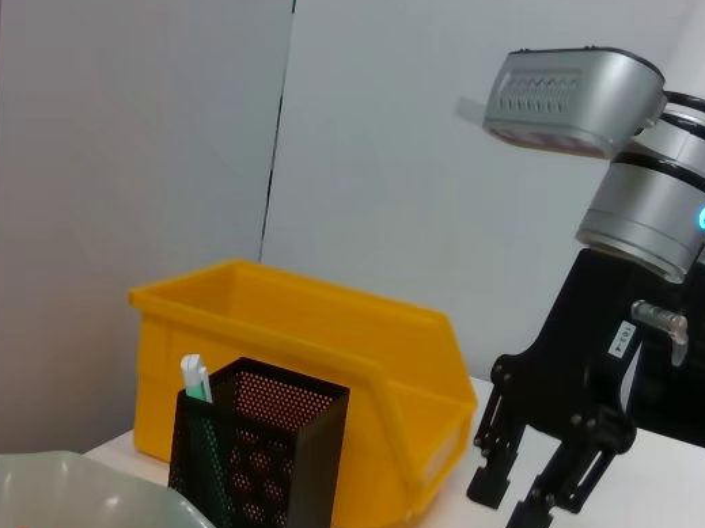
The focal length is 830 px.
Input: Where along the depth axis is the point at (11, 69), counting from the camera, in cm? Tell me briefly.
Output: In camera coordinates, the point at (11, 69) has a depth of 50.2 centimetres.
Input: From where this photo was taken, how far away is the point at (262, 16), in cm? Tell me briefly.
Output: The camera is separated from the point at (262, 16) by 78.6 centimetres.
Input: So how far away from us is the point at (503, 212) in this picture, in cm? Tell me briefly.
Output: The distance from the camera to the point at (503, 212) is 82.4 centimetres.
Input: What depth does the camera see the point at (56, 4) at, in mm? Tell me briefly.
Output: From the lens, the point at (56, 4) is about 525 millimetres away.
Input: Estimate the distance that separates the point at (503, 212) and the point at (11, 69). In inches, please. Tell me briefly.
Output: The estimated distance from the point at (11, 69) to the point at (503, 212) is 19.2 inches.
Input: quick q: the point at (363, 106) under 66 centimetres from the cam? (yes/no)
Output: no
